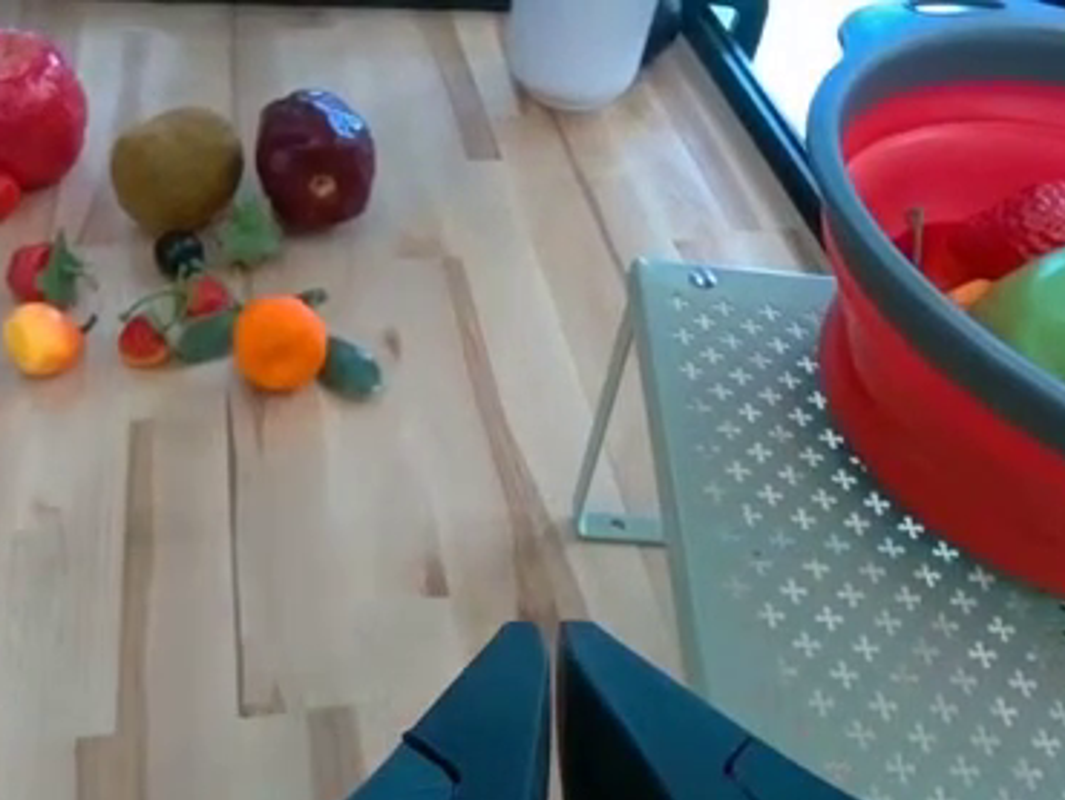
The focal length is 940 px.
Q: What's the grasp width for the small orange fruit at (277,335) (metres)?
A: roughly 0.04 metres
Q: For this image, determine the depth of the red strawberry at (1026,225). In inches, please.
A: roughly 11 inches
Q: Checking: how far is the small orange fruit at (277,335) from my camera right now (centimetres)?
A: roughly 42 centimetres
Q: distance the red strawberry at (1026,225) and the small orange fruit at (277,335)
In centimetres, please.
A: roughly 29 centimetres
